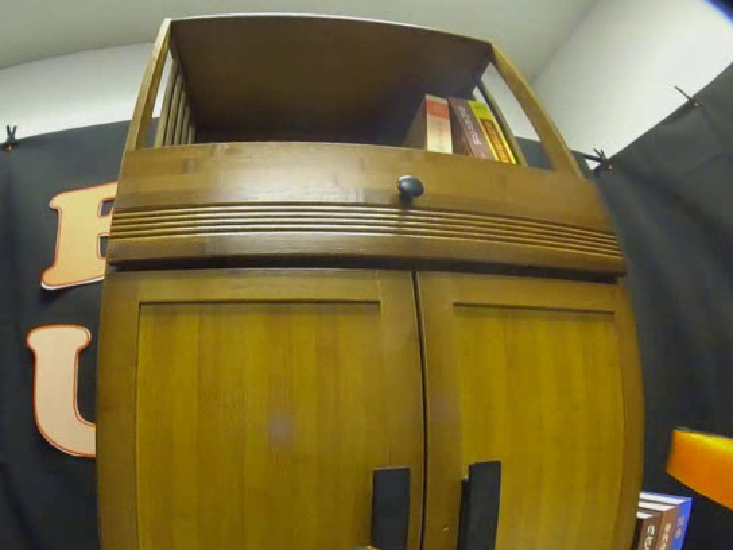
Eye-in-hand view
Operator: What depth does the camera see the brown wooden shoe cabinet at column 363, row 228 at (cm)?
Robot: 41.1 cm
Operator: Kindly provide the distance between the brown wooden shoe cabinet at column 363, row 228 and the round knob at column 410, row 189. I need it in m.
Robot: 0.068 m
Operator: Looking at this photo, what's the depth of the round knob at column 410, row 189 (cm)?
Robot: 42.2 cm
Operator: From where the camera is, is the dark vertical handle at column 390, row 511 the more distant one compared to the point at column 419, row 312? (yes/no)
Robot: no
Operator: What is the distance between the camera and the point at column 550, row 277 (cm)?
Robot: 46.3 cm
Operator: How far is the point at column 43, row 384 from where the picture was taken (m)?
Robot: 0.684 m
